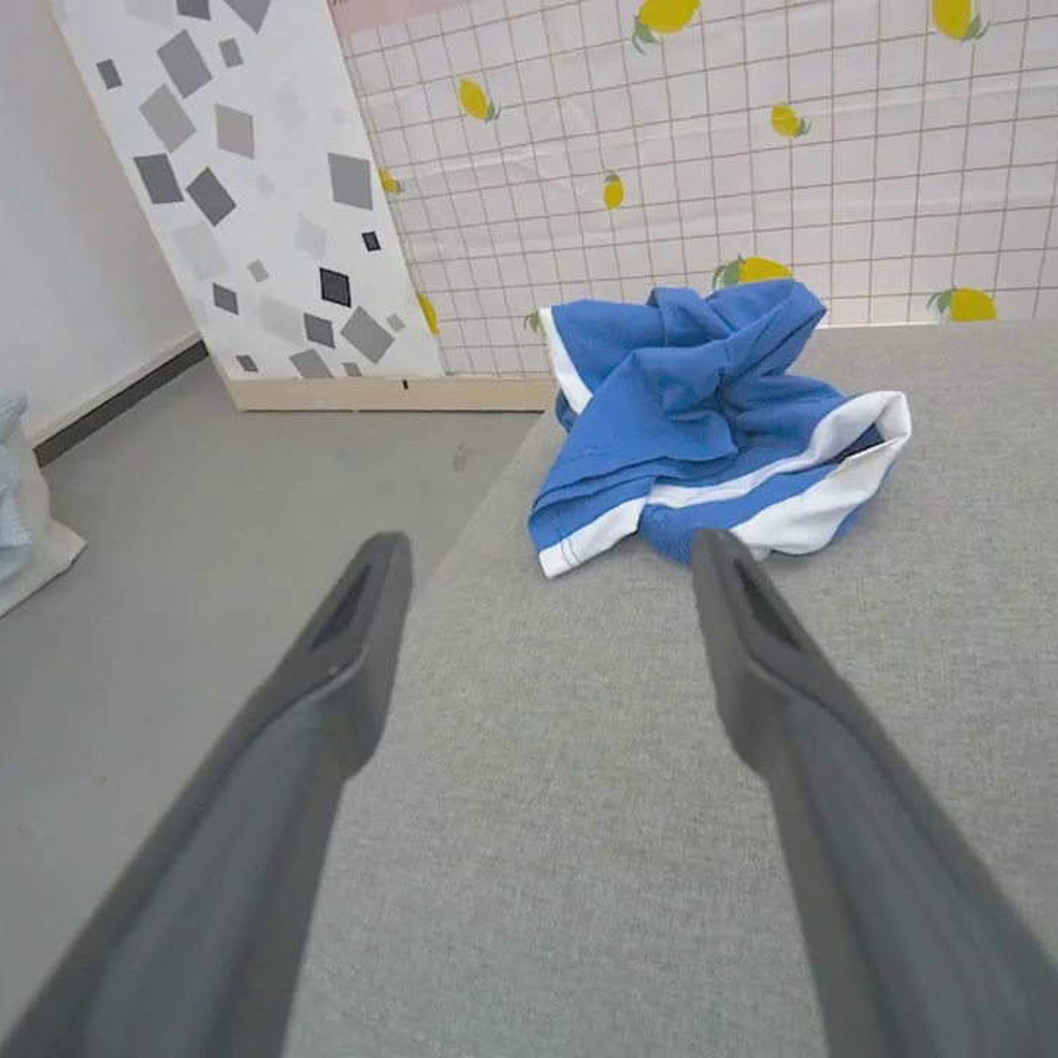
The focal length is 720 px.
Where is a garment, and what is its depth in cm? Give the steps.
Position in the image: (719, 443)
Edge pixels: (569, 435), (906, 405)
Size in pixels = sqrt((906 - 569)**2 + (435 - 405)**2) = 338 px
Actual size ~ 16.3 cm
Distance = focal length * actual size / size in pixels = 720 * 16.3 / 338 = 34.7 cm
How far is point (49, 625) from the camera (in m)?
1.134
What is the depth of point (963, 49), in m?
0.767
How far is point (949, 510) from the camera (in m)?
0.337
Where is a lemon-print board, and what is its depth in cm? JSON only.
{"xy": [973, 159], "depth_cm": 82.4}
